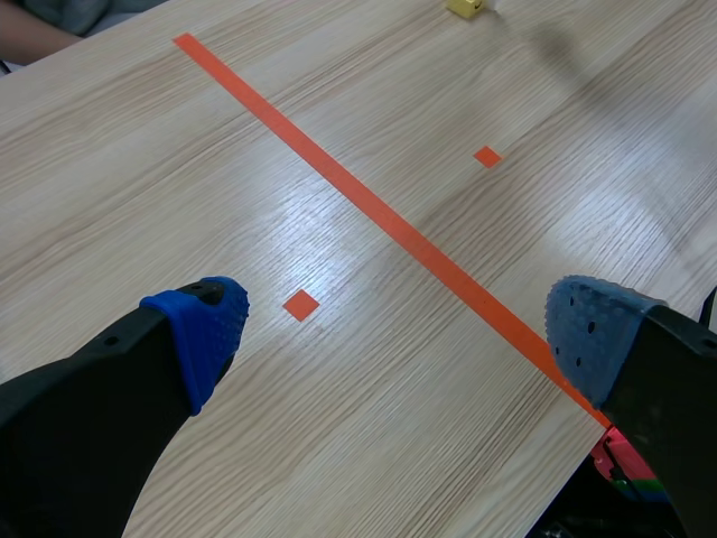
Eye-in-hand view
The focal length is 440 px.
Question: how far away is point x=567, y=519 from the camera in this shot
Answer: Around 29.4 cm.

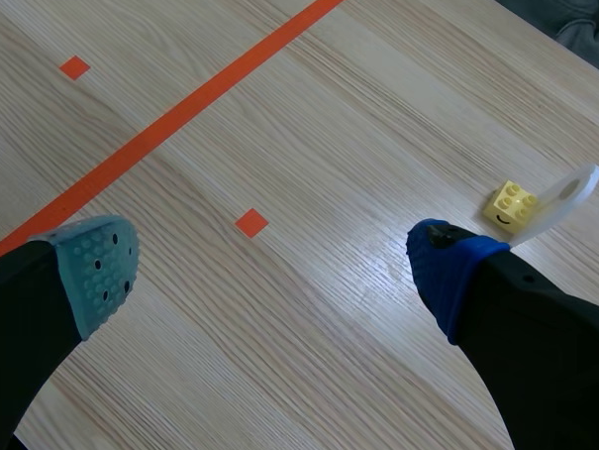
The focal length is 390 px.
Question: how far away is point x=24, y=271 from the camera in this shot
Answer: Around 7.9 cm.

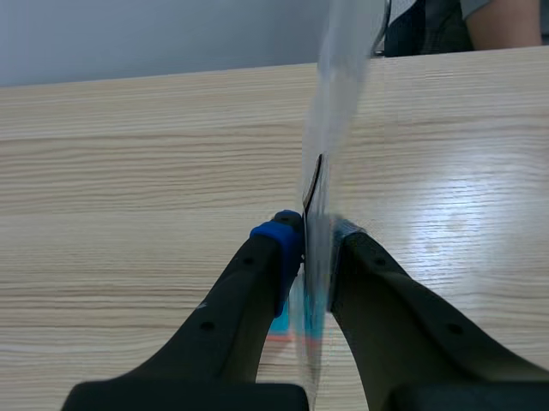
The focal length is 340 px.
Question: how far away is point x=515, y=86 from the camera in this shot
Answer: Around 27.8 cm.

